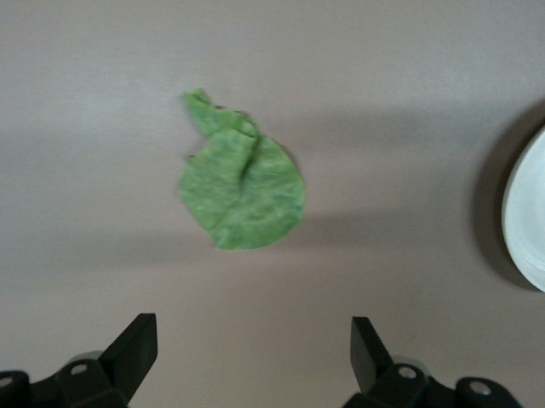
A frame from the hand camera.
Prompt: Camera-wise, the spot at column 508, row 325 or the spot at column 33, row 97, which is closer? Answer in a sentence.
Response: The spot at column 33, row 97 is closer.

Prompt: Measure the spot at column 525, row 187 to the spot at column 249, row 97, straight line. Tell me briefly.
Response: Looks like 25.3 cm.

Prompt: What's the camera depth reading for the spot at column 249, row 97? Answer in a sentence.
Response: The camera is 27.5 cm from the spot at column 249, row 97.

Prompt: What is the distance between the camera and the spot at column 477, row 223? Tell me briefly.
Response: Looks like 30.7 cm.

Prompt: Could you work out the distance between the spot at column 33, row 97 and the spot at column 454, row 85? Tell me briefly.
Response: approx 35.1 cm

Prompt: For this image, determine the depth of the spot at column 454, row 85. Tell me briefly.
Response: Looks like 27.4 cm.

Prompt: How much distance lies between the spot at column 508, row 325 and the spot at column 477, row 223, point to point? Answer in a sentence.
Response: My estimate is 12.4 cm.

